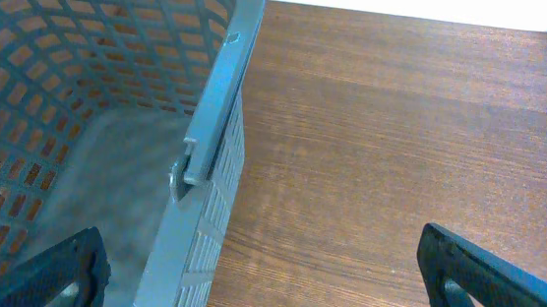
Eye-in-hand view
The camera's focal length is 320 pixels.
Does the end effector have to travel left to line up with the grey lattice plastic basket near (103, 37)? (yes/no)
Yes.
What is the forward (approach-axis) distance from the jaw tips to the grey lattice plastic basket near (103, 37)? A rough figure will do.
~28 centimeters.
